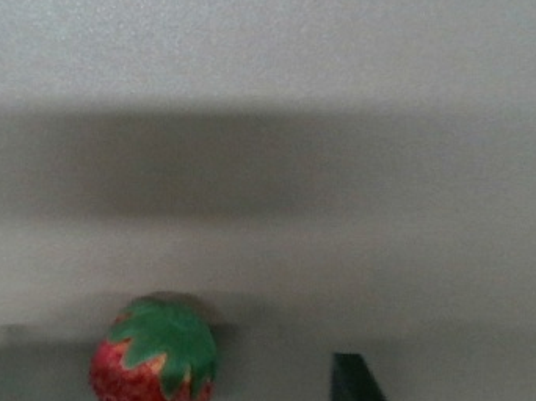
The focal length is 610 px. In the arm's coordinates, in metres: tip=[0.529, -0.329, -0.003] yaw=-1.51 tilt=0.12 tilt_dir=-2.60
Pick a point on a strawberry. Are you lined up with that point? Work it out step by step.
Strawberry: at (154, 362)
Going straight down, the gripper lands at: (157, 367)
Error right in the picture ≈ 0.000 m
Error up in the picture ≈ 0.014 m
Picture right, in the arm's axes = (cos(yaw), sin(yaw)) = (cos(-1.51), sin(-1.51)) = (0.061, -0.998)
Picture up, in the arm's axes = (-sin(yaw), cos(yaw)) = (0.998, 0.061)
Move = error right × picture right + error up × picture up = 0.000 × (0.061, -0.998) + 0.014 × (0.998, 0.061) = (0.014, 0.001) m
Goal = tip + move = (0.529, -0.329) + (0.014, 0.001) = (0.543, -0.328) m
Length of the move = √(0.014² + 0.001²) = 0.014 m
Lined up (within 0.02 m)? 0.014 < 0.02, so yes
